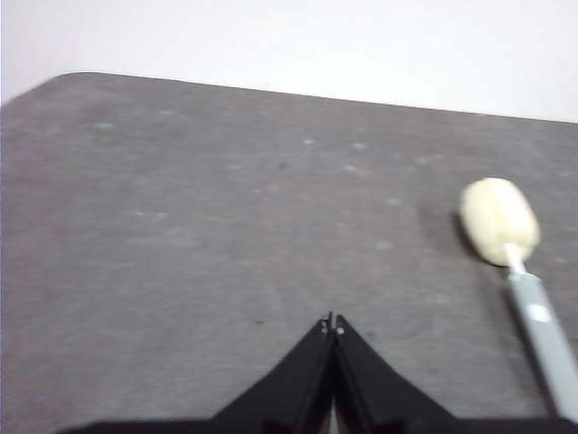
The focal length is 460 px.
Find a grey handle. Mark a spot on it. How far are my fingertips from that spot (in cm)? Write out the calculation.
Where the fingertips would meet: pixel (331, 330), depth ≈ 13.3 cm
Grey handle: pixel (560, 368), depth ≈ 27.8 cm
Ahead = object depth − fingertip depth = 27.8 − 13.3 = 14.5 cm
Right of the fingertips ≈ 13.7 cm
Down from the fingertips ≈ 5.2 cm
Straight-line distance = √(ahead² + right² + down²) = √(14.5² + 13.7² + 5.2²) = 20.6 cm
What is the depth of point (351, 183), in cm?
49.0
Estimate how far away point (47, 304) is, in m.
0.29
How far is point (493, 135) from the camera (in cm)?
67.6
